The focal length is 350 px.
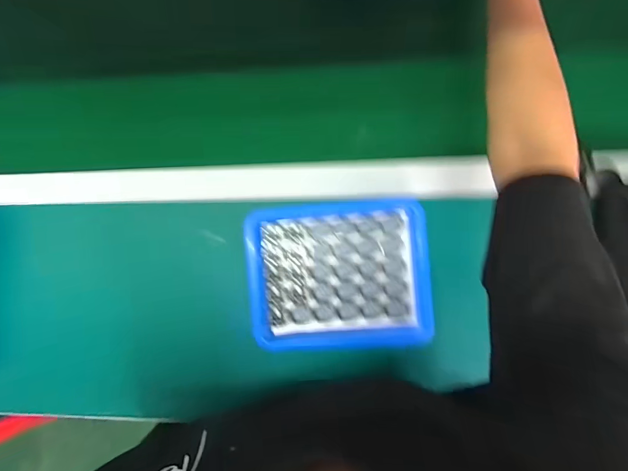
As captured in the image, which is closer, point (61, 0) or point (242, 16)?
point (61, 0)

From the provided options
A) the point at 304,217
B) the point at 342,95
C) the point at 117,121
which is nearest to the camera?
the point at 304,217

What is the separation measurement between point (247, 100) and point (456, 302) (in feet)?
1.476

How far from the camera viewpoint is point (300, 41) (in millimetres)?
560

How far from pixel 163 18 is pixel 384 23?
32.0 centimetres

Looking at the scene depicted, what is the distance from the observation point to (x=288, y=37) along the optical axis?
557mm

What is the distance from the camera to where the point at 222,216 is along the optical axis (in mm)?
611

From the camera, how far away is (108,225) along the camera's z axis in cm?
51.6

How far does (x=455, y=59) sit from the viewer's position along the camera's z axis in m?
0.481

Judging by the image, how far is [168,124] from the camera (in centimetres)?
55.6

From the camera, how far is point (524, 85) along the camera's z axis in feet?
1.075

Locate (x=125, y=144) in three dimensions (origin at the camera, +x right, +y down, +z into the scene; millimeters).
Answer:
(-281, -136, 524)

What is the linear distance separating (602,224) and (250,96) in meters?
0.522

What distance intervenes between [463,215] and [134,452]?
1.346ft

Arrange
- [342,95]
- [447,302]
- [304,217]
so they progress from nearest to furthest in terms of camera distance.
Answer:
[447,302]
[304,217]
[342,95]

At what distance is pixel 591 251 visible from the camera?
0.831ft

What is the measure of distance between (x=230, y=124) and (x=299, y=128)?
0.118 m

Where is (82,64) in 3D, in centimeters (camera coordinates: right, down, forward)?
(-30.4, -22.5, 46.1)

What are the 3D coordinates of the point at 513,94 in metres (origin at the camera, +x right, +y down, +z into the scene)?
(0.188, -0.132, 0.333)

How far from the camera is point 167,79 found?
535 mm

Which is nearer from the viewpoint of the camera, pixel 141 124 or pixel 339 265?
pixel 339 265

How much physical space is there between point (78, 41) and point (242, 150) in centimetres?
26.4

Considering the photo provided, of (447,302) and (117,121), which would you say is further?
(117,121)
